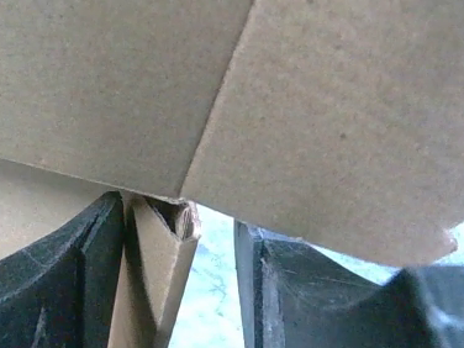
What is the fingertip distance to the cardboard at pixel 327,52 (cm)? Number only.
Answer:
8.1
